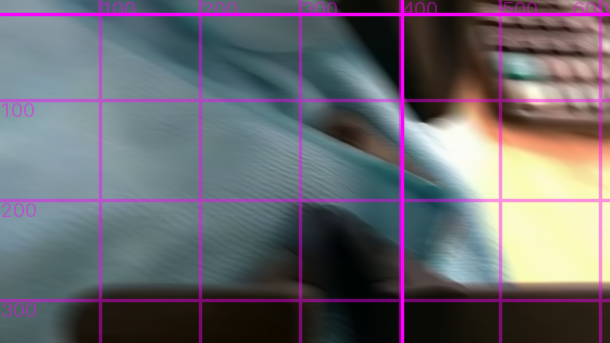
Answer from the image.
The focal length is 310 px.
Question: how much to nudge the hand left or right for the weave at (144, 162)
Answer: The lateral shift required before the jaws line up with the weave at (144, 162) is 7.0 cm to the left.

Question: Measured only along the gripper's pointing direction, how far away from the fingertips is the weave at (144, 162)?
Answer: To be level with the weave at (144, 162), the gripper must still advance 1.3 cm.

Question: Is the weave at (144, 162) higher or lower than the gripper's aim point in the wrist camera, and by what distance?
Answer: Seen from the wrist camera, the weave at (144, 162) sits off the gripper axis vertically, at 1.8 cm up.

